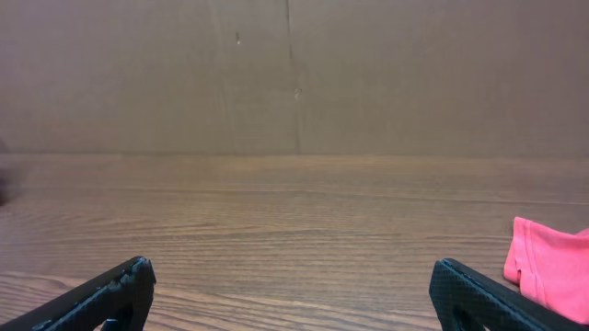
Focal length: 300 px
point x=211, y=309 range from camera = 30.5 cm
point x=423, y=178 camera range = 51.0 cm
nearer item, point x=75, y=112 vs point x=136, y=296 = Point x=136, y=296
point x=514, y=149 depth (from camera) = 55.4 cm
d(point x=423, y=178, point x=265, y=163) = 30.2 cm
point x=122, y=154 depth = 72.3 cm
